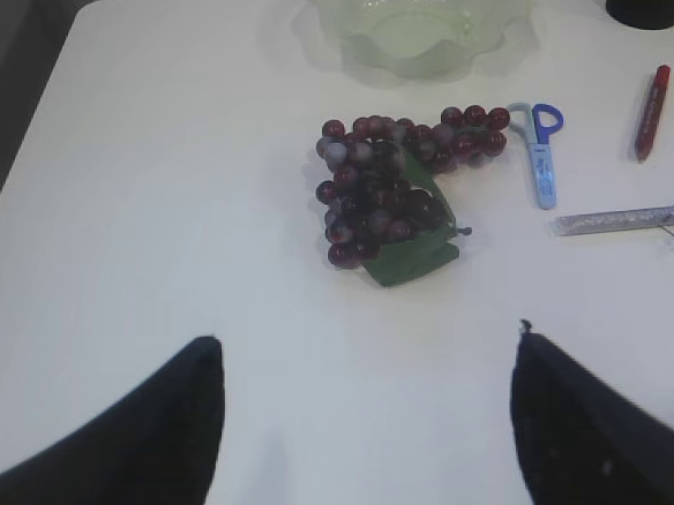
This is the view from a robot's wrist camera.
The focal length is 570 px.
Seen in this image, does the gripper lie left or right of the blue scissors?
Left

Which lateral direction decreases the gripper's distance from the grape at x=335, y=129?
Left

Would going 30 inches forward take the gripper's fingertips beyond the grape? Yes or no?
Yes

